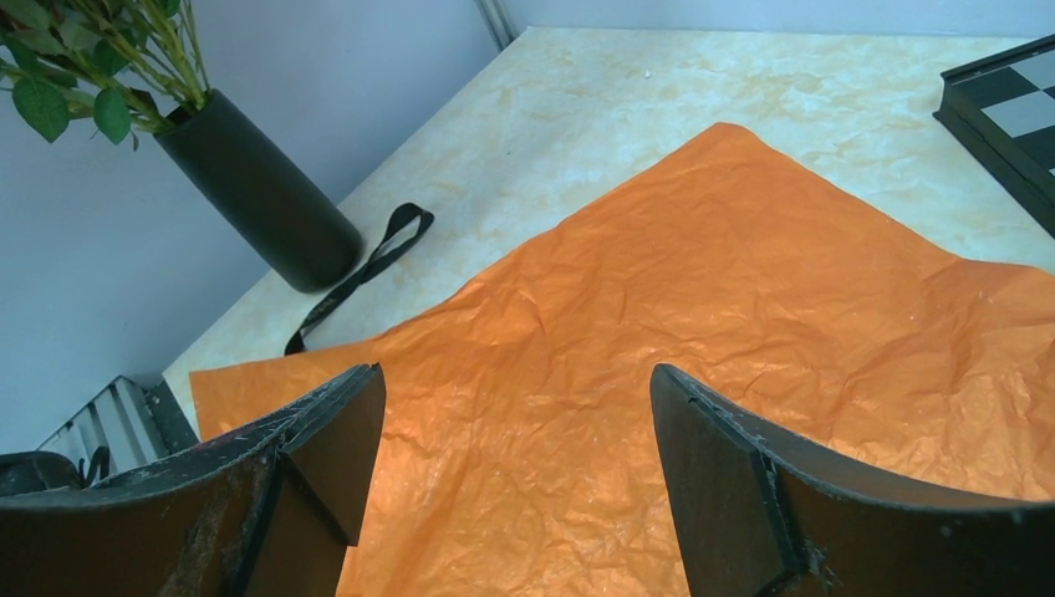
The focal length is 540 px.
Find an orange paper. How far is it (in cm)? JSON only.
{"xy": [727, 273], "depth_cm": 41.3}
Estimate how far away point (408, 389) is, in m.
0.46
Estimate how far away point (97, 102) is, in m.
0.40
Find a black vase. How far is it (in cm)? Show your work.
Position in the image: (269, 199)
Opposite edges: (229, 222), (291, 163)
Span in the image = √((291 - 229)² + (222 - 163)²) = 86 px
Physical span ≈ 8.5 cm
Depth = focal length · physical span / span in the image = 540 · 8.5 / 86 = 53.4 cm
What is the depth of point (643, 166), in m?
0.53
